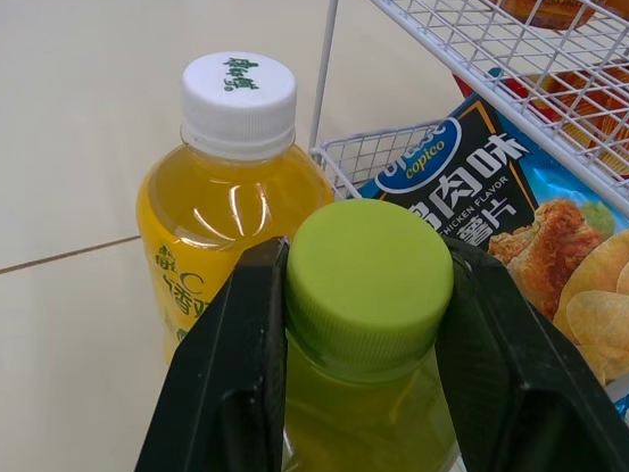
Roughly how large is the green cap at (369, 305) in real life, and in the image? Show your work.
Real size ≈ 3.5 cm
Edges: (369, 200), (369, 381)
Apparent size = 381 − 200 = 181 px
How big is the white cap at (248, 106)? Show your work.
Real size ≈ 2.7 cm
Edges: (185, 105), (295, 107)
Apparent size = √((295 − 185)² + (107 − 105)²) = 110 px
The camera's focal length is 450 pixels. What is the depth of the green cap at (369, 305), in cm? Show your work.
Distance = focal length × real size / apparent size = 450 × 3.5 / 181 = 8.7 cm
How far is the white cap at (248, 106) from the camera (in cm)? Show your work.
Distance = focal length × real size / apparent size = 450 × 2.7 / 110 = 11.0 cm
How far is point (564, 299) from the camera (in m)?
0.172
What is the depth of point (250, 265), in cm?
8.1
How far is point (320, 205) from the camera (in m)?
0.133
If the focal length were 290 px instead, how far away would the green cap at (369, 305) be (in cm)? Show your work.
Distance = focal length × real size / apparent size = 290 × 3.5 / 181 = 5.6 cm
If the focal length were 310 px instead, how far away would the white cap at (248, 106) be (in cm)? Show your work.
Distance = focal length × real size / apparent size = 310 × 2.7 / 110 = 7.6 cm
